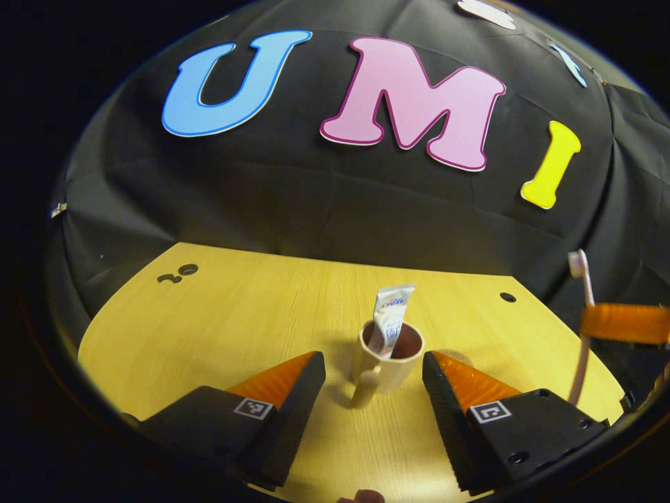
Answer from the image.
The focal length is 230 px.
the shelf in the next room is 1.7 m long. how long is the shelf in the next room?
the shelf in the next room is 1.7 m long.

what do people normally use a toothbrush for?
cleaning teeth

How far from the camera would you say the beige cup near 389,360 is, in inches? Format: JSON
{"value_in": 7.6}

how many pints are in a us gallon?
8 pints

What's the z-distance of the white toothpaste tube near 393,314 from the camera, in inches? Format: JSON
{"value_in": 8.7}

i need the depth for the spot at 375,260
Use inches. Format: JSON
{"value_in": 21.9}

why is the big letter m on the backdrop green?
the letter m is actually pink, not green.

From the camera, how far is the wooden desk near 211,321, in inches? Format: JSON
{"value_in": 12.8}

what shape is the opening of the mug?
the opening of the mug is round.

